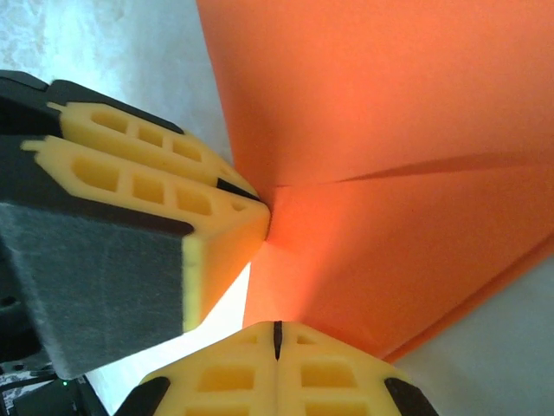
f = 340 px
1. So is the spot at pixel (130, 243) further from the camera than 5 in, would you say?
No
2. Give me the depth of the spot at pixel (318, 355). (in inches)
2.8 in
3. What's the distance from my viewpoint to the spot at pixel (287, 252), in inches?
4.2 in
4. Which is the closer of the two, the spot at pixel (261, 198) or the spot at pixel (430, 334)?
The spot at pixel (430, 334)
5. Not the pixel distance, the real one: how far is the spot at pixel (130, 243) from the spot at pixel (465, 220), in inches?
2.7 in
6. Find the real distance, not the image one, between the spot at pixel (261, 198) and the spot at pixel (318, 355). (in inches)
2.2 in
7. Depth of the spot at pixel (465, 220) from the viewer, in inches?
2.7 in
